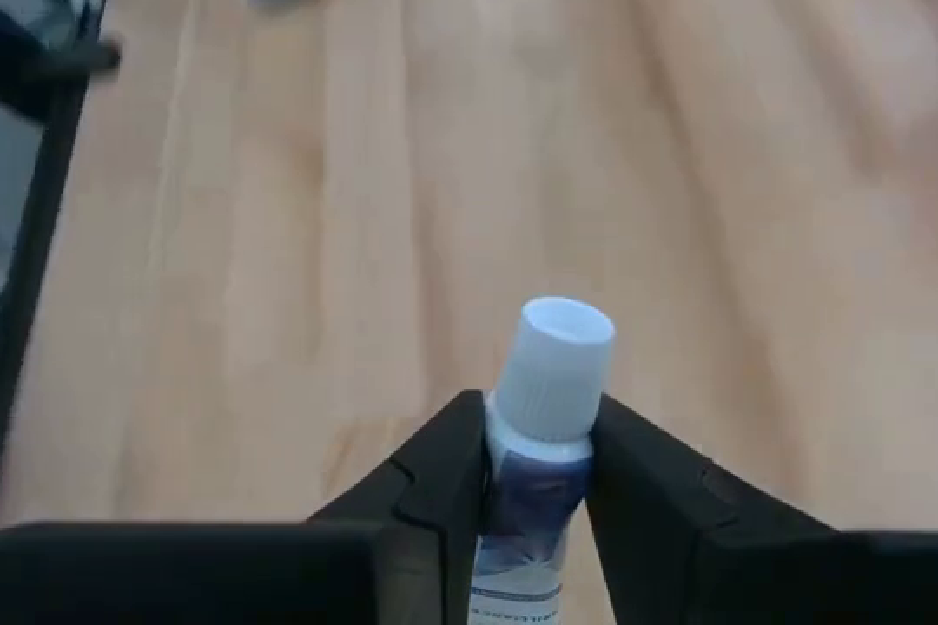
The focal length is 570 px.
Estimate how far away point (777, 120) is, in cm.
26.9
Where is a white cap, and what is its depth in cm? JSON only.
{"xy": [563, 356], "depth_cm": 8.4}
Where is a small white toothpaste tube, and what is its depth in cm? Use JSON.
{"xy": [537, 478], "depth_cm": 8.6}
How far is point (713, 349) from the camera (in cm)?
23.1
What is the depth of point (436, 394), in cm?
23.7
